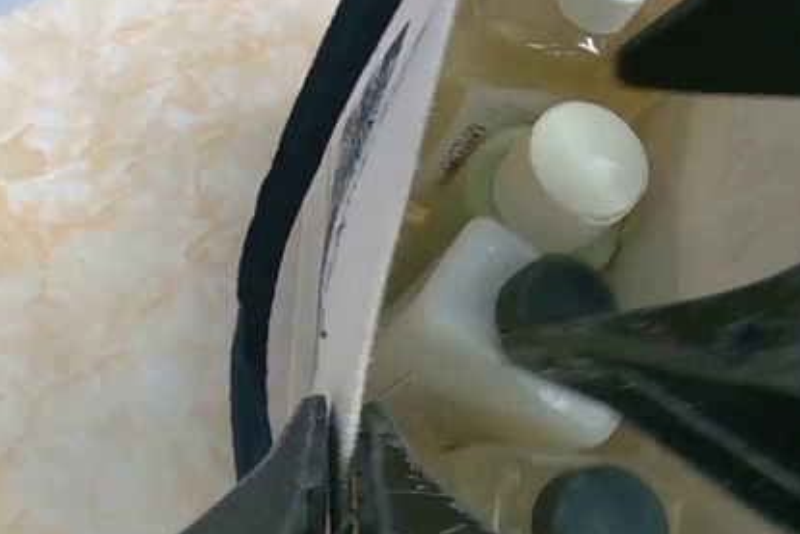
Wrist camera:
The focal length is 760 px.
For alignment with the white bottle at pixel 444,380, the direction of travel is right.
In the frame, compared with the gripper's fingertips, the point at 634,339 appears higher.
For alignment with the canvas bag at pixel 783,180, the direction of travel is right.
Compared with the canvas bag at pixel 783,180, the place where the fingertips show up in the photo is lower.
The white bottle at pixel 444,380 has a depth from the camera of 23.8 cm.
